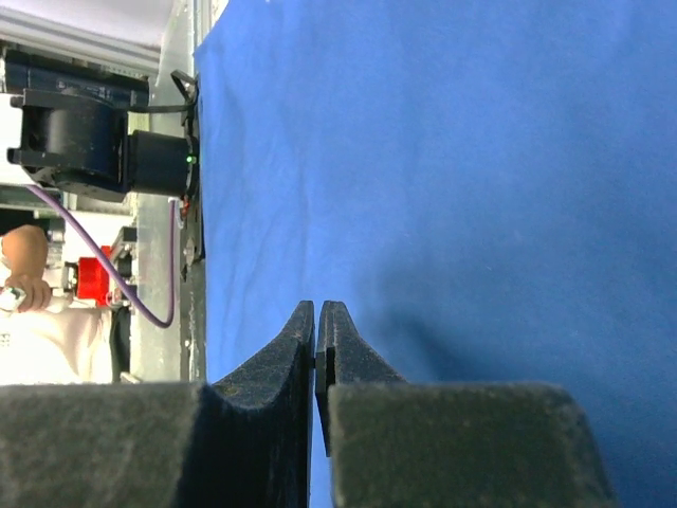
Operator: Identify whichever of pixel (x=422, y=54) and pixel (x=191, y=185) lies farther from the camera.
Robot: The more distant is pixel (x=191, y=185).
Operator: pixel (x=399, y=298) further than 10 cm from cam
Robot: Yes.
Operator: Which one is closer up, pixel (x=571, y=290) or pixel (x=327, y=195)?
Robot: Pixel (x=571, y=290) is nearer the lens.
Operator: How far does pixel (x=501, y=277) lie from the point of view of this shot in cm?
Robot: 12.3 cm or so.
Operator: I'd like the distance from the camera to pixel (x=620, y=350). Answer in cm.
Robot: Roughly 9.6 cm from the viewpoint.
